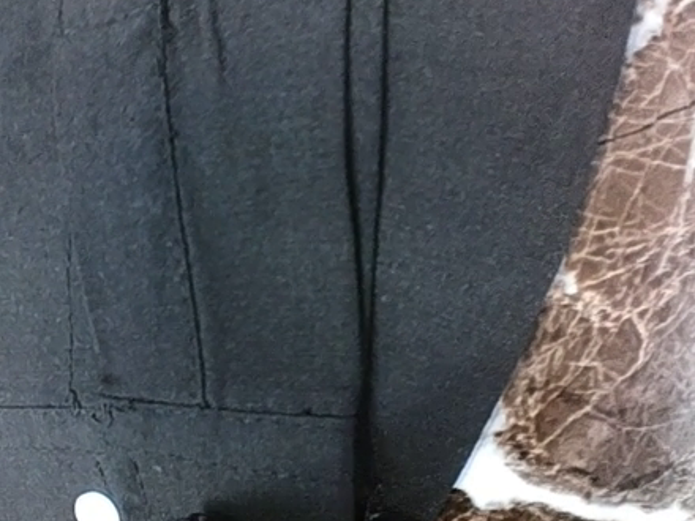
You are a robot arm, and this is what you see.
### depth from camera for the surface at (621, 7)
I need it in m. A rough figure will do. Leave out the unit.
0.08

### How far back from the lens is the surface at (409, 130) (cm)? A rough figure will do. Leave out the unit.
8

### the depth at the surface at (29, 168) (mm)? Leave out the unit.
97

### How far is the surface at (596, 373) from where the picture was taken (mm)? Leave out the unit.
86

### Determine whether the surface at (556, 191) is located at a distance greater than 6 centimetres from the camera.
yes

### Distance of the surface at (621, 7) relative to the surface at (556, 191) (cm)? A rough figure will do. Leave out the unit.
3

